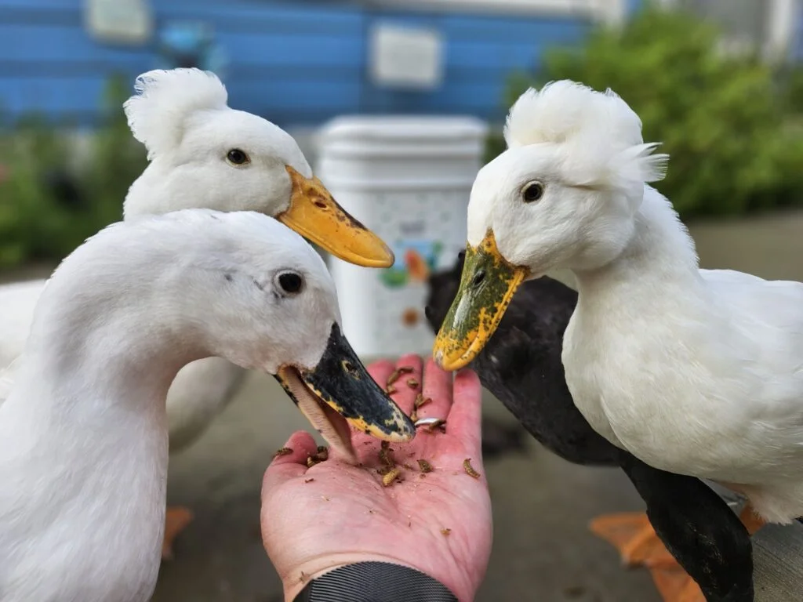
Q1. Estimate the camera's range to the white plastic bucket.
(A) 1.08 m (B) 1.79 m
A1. B

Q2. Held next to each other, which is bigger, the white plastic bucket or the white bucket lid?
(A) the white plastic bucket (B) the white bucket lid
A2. A

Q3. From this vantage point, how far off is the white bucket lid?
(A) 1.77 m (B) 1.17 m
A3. A

